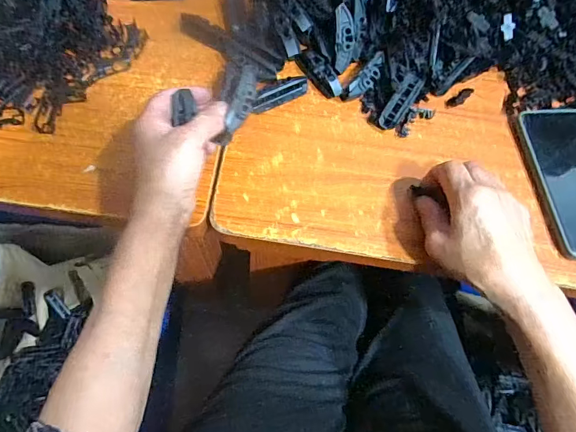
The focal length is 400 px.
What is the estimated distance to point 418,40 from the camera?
45.3 centimetres

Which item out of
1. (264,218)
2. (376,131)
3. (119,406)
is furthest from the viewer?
(376,131)

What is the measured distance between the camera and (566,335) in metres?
0.30

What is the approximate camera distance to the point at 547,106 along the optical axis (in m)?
0.47

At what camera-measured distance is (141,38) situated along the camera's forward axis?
456mm

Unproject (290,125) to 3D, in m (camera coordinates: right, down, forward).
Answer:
(0.002, -0.098, 0.428)

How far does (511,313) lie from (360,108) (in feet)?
0.82

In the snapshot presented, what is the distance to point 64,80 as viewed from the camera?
0.42 m

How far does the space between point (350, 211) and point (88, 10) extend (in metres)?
0.39

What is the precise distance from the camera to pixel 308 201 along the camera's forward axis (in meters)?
0.40

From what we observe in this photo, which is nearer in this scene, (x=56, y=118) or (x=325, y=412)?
(x=56, y=118)

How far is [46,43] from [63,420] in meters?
0.39

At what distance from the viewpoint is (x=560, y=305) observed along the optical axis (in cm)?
31.2

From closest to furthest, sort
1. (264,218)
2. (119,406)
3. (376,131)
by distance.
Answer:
1. (119,406)
2. (264,218)
3. (376,131)

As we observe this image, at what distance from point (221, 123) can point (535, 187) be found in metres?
0.32

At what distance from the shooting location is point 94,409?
280mm

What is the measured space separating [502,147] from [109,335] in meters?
0.43

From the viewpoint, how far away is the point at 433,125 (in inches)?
17.51

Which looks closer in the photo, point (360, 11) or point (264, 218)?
point (264, 218)

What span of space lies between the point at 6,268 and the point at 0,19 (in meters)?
0.61

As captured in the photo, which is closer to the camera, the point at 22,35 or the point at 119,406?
the point at 119,406

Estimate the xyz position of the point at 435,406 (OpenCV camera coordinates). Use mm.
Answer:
(169, 220, 480)

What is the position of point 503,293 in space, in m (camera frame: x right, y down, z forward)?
(0.160, 0.058, 0.311)
